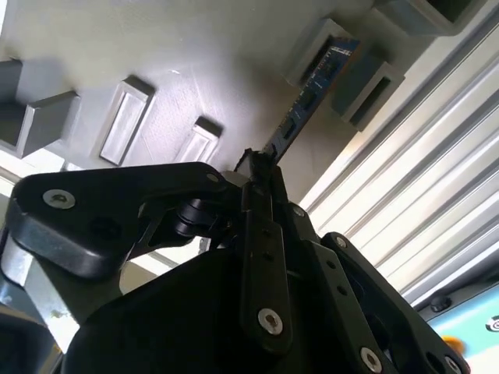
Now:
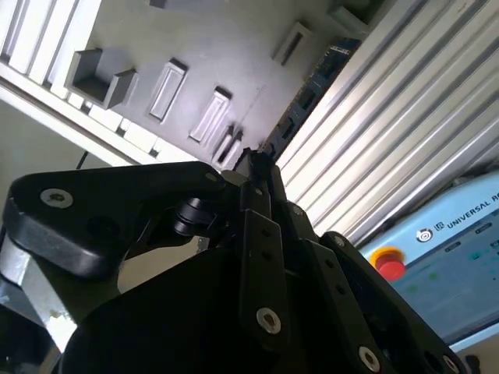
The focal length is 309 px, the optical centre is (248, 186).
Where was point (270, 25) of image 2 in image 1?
[281, 23]
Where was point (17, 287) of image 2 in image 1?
on the gripper
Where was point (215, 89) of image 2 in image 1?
[197, 121]
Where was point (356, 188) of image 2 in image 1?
[399, 254]
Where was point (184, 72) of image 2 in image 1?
[148, 96]
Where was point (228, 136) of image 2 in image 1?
hidden
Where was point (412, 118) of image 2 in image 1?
[489, 162]
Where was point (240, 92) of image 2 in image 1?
[235, 125]
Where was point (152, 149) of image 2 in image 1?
hidden
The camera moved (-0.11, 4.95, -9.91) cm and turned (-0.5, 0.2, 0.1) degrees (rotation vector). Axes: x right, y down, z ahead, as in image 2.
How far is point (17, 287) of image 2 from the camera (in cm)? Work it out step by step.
In image 1: it moves with the camera, so can't triangulate
Depth by eye ≈ 7.4 cm
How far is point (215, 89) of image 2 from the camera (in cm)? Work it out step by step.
In image 1: (197, 121)
Lens distortion: small
With the camera's turn undone = (197, 121) rotated by (0.5, -0.2, -0.1) degrees = (196, 118)
Parallax in y = 118 − 89 = 29 px
Pixels from centre = 118 − 186 = -68 px
Depth = (focal length × move down − pixels from centre × move ahead) ÷ parallax = (309 × 4.95 − (-68) × (-9.91)) ÷ 29 = (1529.55 − 673.88) ÷ 29 = 855.67 ÷ 29 = 29.5 cm
